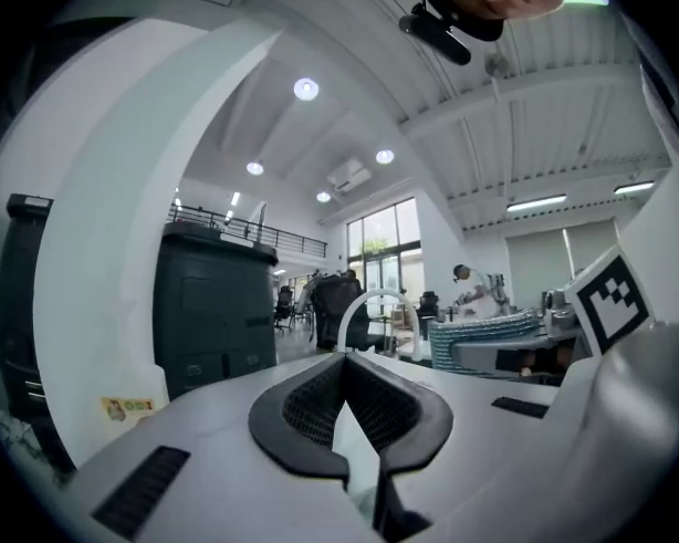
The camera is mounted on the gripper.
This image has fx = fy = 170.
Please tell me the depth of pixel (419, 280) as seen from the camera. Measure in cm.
I'd say 475.7 centimeters.
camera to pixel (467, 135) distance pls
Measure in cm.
Somewhere near 132.7 centimeters.
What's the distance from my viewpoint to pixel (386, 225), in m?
Maybe 5.739 meters.
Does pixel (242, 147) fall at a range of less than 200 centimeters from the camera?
no
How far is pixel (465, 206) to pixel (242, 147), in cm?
They're about 623.7 centimeters apart.
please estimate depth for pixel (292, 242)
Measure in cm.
Close to 622.5 centimeters.
